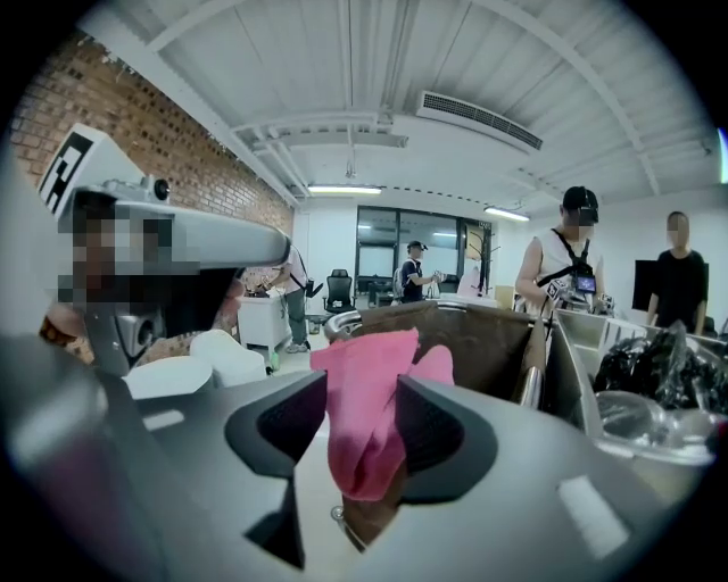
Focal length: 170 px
Input: Tell me the distance from the camera to the surface at <294, 294>. In centimeters, please. No need to be exact.
Output: 232 centimeters
Input: distance from camera to the surface at <245, 409>? In centimeters, please. No need to be exact.
Output: 5 centimeters
Input: how far between the surface at <294, 294> and the surface at <245, 409>
In centimeters, please. No need to be exact.
Output: 248 centimeters
